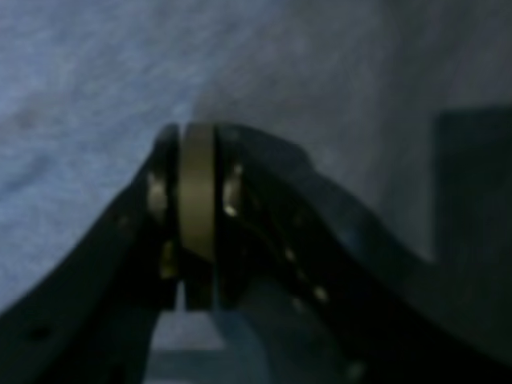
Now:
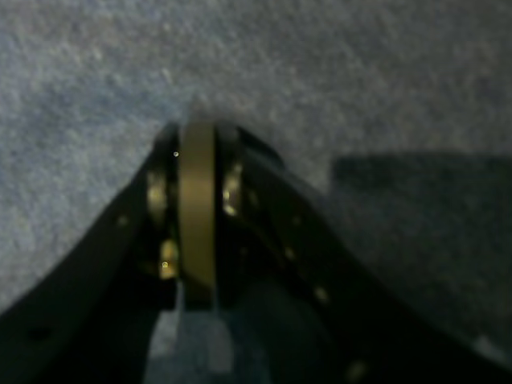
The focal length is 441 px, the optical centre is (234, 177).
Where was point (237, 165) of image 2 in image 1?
on the gripper
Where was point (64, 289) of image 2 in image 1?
on the gripper
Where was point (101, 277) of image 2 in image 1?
on the gripper
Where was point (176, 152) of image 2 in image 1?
on the gripper
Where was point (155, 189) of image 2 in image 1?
on the gripper
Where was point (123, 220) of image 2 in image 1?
on the gripper
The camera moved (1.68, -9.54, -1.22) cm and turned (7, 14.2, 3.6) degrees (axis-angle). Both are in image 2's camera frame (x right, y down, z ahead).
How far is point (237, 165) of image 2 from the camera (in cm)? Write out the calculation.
Same point in image 1: it moves with the camera, so can't triangulate
Depth ≈ 9.4 cm
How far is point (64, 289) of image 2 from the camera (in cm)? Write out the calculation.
Same point in image 1: it moves with the camera, so can't triangulate
Depth ≈ 6.6 cm
